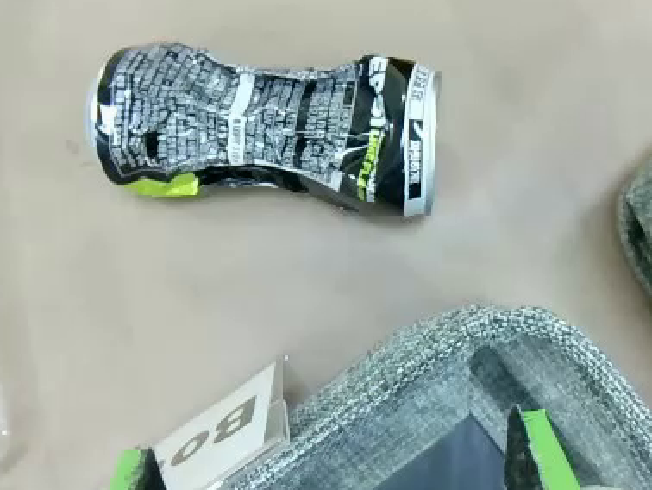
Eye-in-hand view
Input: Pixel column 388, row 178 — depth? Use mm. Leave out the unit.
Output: 211
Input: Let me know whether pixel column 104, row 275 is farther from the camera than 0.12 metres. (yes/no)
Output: yes
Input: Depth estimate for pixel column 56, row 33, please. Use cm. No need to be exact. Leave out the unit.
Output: 29
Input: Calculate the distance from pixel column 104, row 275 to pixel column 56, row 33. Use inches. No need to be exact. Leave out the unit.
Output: 5
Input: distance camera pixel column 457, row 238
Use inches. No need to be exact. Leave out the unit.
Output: 10
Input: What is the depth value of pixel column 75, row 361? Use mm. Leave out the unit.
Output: 262
